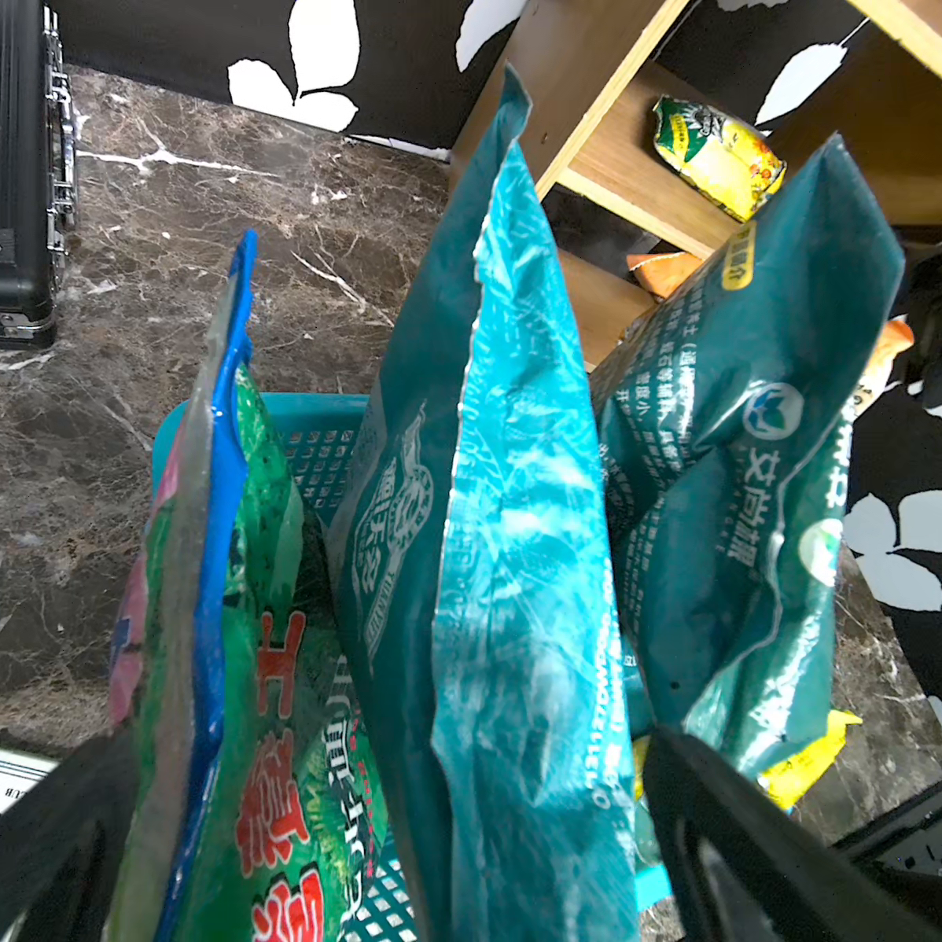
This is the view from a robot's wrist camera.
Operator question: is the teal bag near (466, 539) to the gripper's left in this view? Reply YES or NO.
NO

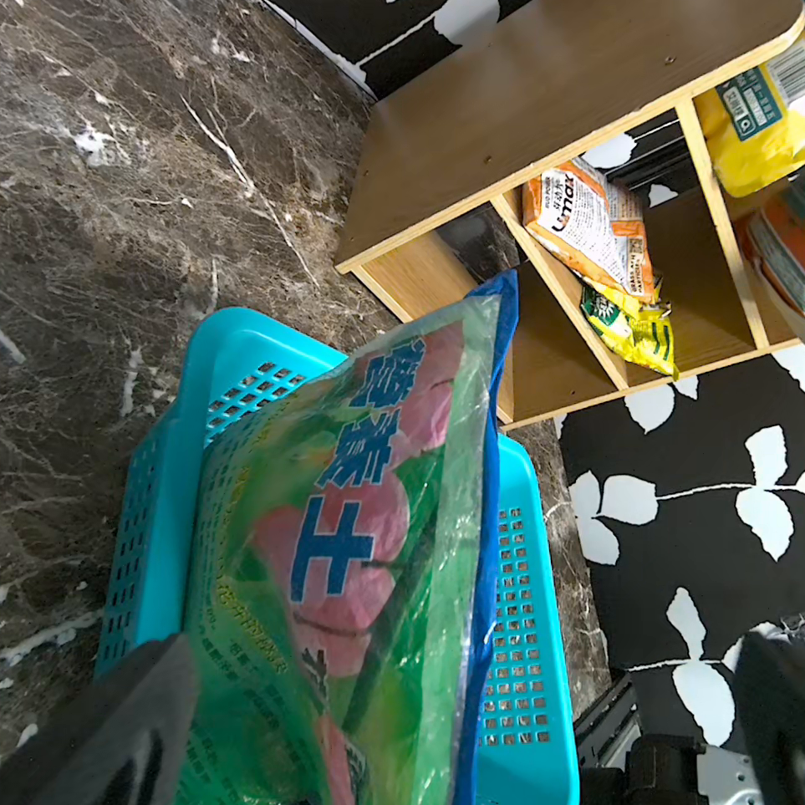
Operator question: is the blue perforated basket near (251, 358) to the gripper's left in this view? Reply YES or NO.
YES

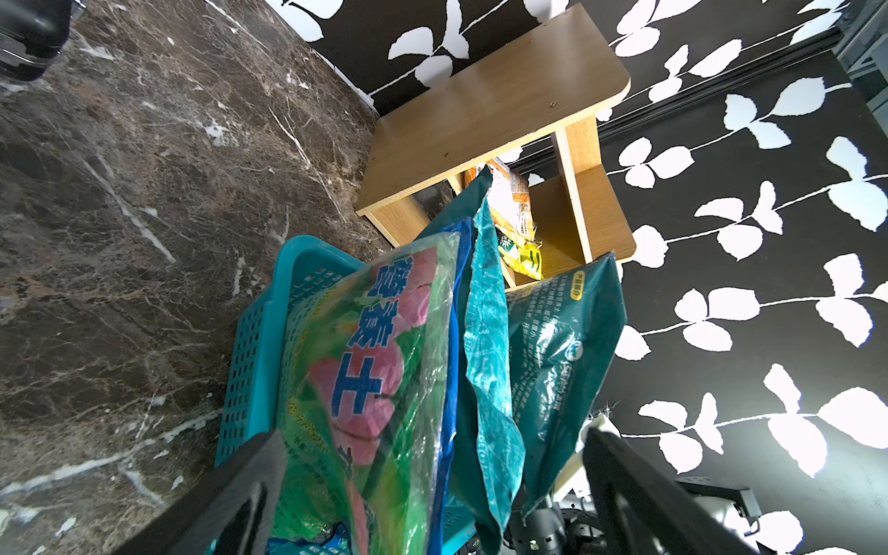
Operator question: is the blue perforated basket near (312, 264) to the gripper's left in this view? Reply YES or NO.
YES

